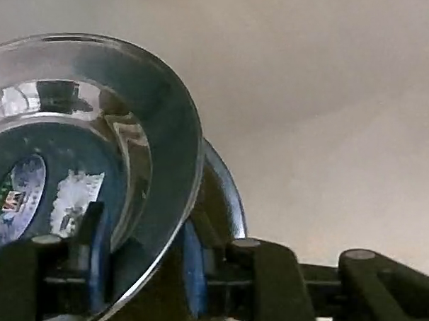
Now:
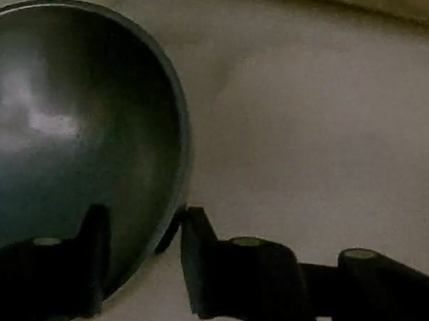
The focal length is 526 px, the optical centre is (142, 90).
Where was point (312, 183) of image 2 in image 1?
out of view
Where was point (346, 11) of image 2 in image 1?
out of view
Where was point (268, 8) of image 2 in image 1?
out of view
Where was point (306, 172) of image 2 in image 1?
out of view
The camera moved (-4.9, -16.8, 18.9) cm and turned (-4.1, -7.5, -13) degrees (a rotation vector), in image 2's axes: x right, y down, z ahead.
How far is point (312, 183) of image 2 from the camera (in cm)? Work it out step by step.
In image 1: out of view, so can't triangulate
Depth by eye ≈ 18.8 cm
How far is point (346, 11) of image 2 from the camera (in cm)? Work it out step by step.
In image 1: out of view, so can't triangulate
Depth by eye ≈ 21.1 cm
